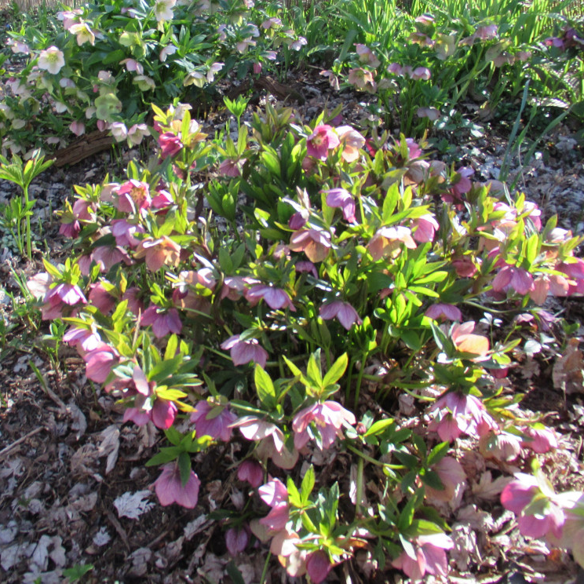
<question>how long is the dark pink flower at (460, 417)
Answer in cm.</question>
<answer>Best guess, 6.9 cm.</answer>
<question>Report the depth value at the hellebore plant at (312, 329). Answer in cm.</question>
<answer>81.3 cm, roughly.</answer>
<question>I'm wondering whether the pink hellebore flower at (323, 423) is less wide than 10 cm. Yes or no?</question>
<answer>yes</answer>
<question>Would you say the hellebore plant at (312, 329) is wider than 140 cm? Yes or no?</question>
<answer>no</answer>
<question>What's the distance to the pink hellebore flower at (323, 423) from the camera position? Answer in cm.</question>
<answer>68.6 cm or so.</answer>
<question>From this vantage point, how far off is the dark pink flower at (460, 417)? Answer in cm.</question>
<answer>About 70.9 cm.</answer>
